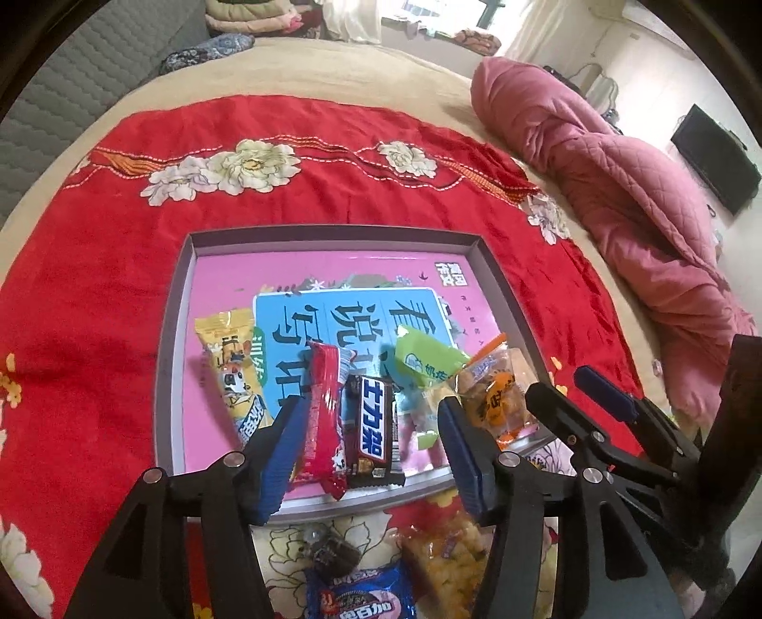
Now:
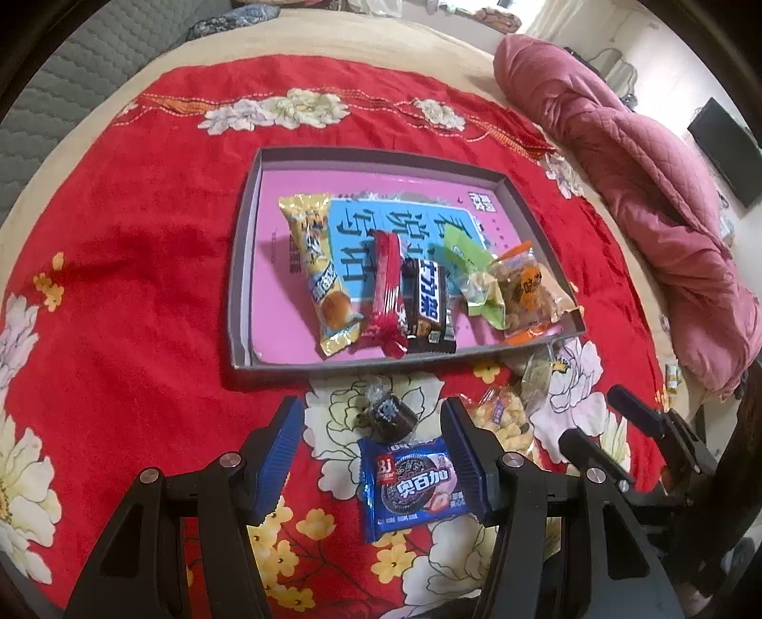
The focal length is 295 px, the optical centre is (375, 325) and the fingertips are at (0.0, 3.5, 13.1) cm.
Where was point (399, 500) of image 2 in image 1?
out of view
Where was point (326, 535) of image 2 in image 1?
out of view
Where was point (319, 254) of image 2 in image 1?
[240, 394]
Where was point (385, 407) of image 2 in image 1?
[322, 552]
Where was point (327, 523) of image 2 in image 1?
out of view
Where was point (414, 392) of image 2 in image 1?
[357, 527]
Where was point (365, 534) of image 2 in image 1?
out of view
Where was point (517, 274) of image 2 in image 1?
[484, 388]
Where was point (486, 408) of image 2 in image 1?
[436, 542]
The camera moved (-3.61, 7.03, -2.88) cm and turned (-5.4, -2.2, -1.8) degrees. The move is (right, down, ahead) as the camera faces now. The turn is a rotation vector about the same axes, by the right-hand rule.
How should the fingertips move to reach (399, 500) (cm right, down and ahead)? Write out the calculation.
Same point in image 1: out of view, so can't triangulate
Depth by eye ≈ 15.7 cm
Right of the camera ≈ 1.5 cm
Down from the camera ≈ 10.7 cm
Offset = (right, down, depth) - fingertips = (1.5, 10.7, 15.7) - (0.0, 3.5, 13.1) = (1.5, 7.2, 2.6) cm
Would the fingertips close on that exact spot? no
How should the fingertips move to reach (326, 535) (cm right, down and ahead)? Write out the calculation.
Same point in image 1: out of view, so can't triangulate
Depth by eye ≈ 14.4 cm
Right of the camera ≈ -3.0 cm
Down from the camera ≈ 12.8 cm
Offset = (right, down, depth) - fingertips = (-3.0, 12.8, 14.4) - (0.0, 3.5, 13.1) = (-3.0, 9.3, 1.3) cm
Would the fingertips close on that exact spot? no
